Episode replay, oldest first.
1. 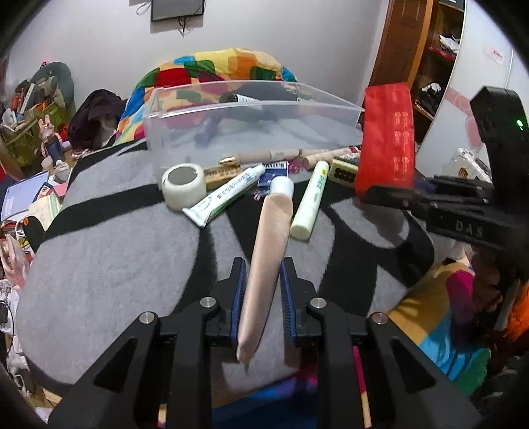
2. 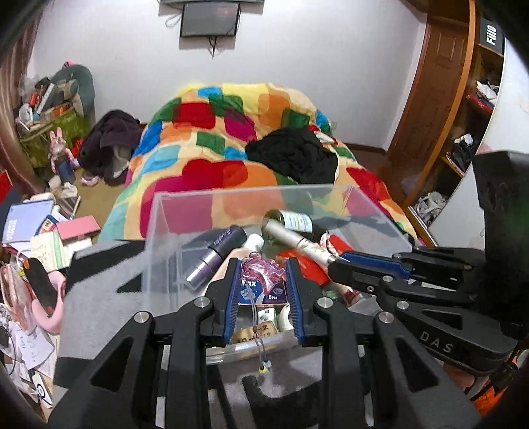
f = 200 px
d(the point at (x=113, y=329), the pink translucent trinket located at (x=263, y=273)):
17cm.
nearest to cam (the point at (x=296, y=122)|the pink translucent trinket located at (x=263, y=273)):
The pink translucent trinket located at (x=263, y=273).
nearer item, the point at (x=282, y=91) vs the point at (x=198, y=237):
The point at (x=198, y=237).
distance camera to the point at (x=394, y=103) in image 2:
173cm.
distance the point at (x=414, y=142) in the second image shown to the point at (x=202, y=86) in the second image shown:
213cm.
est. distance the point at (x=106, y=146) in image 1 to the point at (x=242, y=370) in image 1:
98cm.
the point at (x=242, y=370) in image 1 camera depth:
8cm.
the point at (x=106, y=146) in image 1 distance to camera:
66cm.
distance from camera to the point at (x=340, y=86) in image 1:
193cm.
